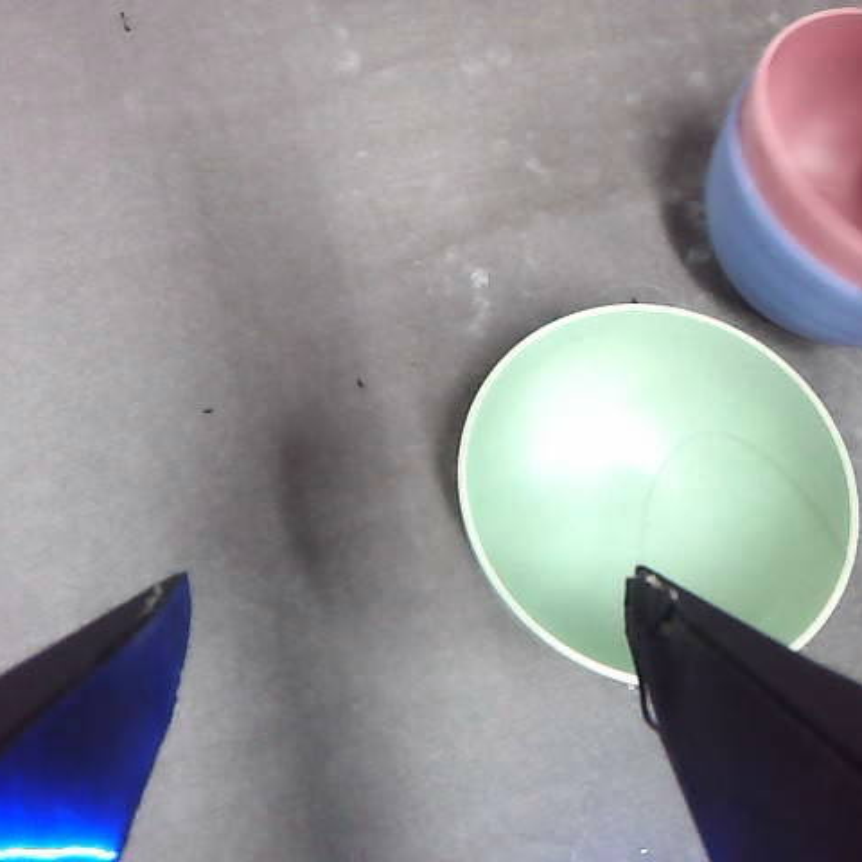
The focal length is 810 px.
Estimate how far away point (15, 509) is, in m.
0.38
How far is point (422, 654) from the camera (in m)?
0.10
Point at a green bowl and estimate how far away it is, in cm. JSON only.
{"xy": [658, 487], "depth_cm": 37.0}
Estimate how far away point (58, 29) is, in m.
0.48
